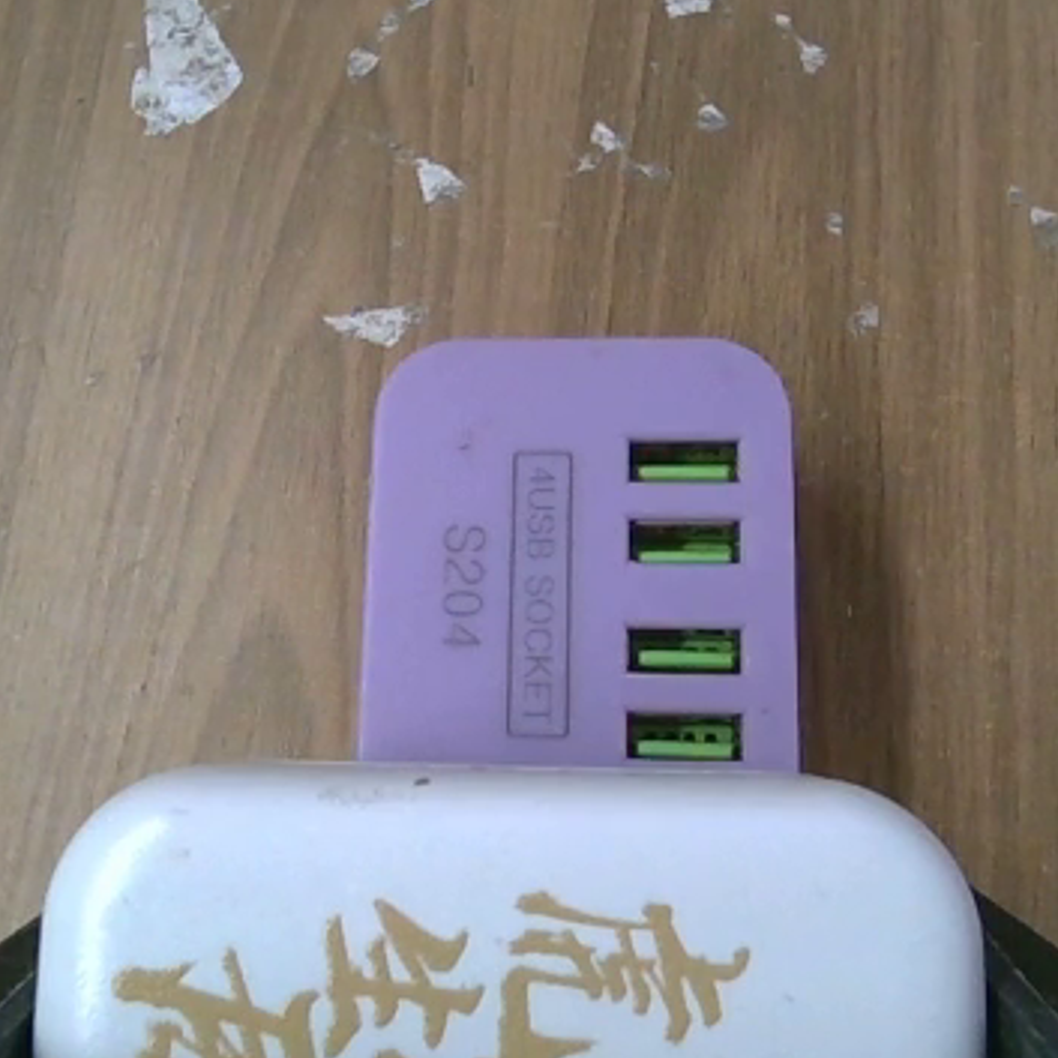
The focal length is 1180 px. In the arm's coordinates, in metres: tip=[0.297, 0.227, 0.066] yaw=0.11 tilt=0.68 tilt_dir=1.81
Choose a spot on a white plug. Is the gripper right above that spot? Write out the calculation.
White plug: at (511, 981)
Spot straight below the gripper: (505, 953)
Gap right in the picture ~ 0.003 m
Gap up in the picture ~ 0.002 m
Picture right, in the arm's axes = (cos(yaw), sin(yaw)) = (cos(0.11), sin(0.11)) = (0.994, 0.110)
Picture up, in the arm's axes = (-sin(yaw), cos(yaw)) = (-0.110, 0.994)
Move = gap right * picture right + gap up * picture up = 0.003 * (0.994, 0.110) + 0.002 * (-0.110, 0.994) = (0.003, 0.002) m
Goal = tip + move = (0.297, 0.227) + (0.003, 0.002) = (0.300, 0.229) m
Length of the move = sqrt(0.003**2 + 0.002**2) = 0.004 m
Lined up (within 0.02 m)? 0.004 < 0.02, so yes
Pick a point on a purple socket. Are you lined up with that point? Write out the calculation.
Purple socket: at (579, 576)
Spot straight below the gripper: (505, 953)
Gap right in the picture ~ 0.005 m
Gap up in the picture ~ 0.037 m
Picture right, in the arm's axes = (cos(yaw), sin(yaw)) = (cos(0.11), sin(0.11)) = (0.994, 0.110)
Picture up, in the arm's axes = (-sin(yaw), cos(yaw)) = (-0.110, 0.994)
Move = gap right * picture right + gap up * picture up = 0.005 * (0.994, 0.110) + 0.037 * (-0.110, 0.994) = (0.001, 0.037) m
Goal = tip + move = (0.297, 0.227) + (0.001, 0.037) = (0.298, 0.264) m
Length of the move = sqrt(0.001**2 + 0.037**2) = 0.037 m
Lined up (within 0.02 m)? 0.037 >= 0.02, so no
